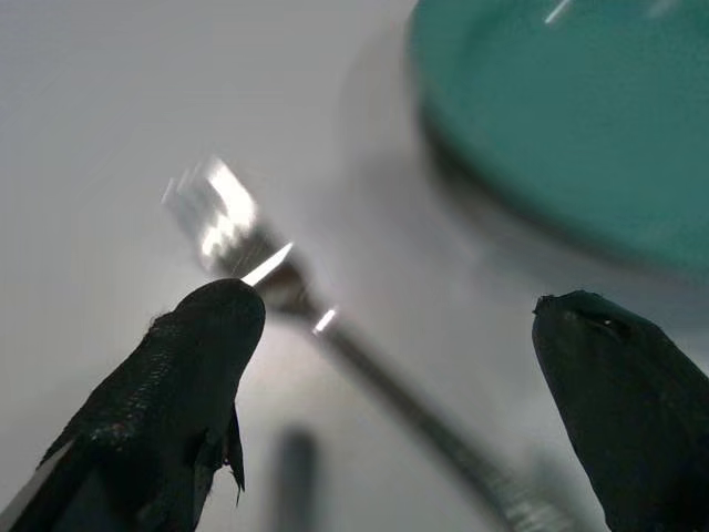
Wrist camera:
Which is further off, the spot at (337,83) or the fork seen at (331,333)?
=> spot at (337,83)
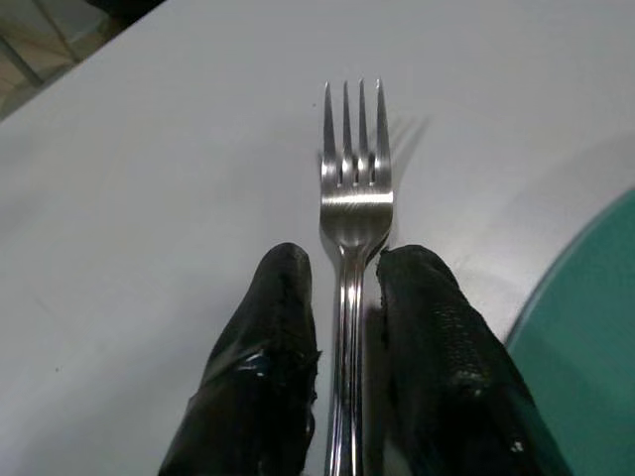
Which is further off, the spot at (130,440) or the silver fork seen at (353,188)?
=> silver fork seen at (353,188)
